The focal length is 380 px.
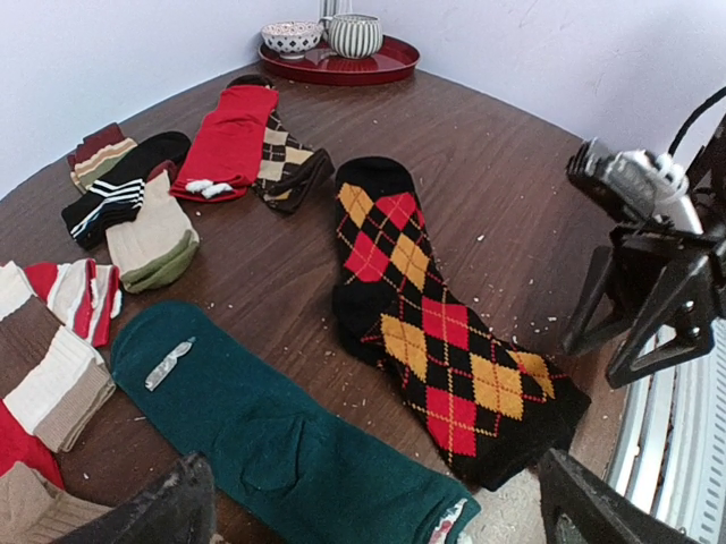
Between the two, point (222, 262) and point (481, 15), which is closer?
point (222, 262)

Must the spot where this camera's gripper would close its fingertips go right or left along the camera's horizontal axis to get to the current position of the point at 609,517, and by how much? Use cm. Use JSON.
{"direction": "right", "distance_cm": 4.7}

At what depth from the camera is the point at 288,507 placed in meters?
0.181

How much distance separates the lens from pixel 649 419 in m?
0.245

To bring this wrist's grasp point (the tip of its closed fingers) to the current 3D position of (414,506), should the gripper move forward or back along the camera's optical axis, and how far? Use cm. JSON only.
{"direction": "forward", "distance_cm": 9.4}

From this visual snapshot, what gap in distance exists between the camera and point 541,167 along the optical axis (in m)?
0.457

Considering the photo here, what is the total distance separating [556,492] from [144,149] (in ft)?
1.582

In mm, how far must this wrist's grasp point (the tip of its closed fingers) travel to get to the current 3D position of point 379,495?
121

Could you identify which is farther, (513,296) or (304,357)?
(513,296)

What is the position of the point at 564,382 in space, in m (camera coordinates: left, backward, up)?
(-0.136, -0.243, -0.071)

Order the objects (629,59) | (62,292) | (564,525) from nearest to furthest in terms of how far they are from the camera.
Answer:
1. (564,525)
2. (62,292)
3. (629,59)

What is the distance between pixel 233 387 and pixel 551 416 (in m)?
0.210

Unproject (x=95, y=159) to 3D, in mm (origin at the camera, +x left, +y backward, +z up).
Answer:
(341, -367, 152)

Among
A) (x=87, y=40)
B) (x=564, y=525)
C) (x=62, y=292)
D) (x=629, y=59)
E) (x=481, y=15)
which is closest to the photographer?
(x=564, y=525)

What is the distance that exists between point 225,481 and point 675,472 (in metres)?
0.331

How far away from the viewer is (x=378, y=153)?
426 millimetres

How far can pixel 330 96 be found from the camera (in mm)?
521

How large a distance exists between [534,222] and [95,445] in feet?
1.441

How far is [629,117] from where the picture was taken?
52.0 cm

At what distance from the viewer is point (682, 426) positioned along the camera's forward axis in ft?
0.782

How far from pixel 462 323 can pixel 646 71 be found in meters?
0.575

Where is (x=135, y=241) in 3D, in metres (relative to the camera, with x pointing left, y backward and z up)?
(0.208, -0.288, 0.036)

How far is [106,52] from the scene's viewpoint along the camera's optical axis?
0.378m

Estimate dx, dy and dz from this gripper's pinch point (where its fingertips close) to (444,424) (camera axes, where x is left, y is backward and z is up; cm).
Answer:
(-4.4, -13.6, -3.8)

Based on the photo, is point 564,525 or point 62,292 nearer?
point 564,525

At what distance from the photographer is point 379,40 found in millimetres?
614

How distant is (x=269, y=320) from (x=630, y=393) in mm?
298
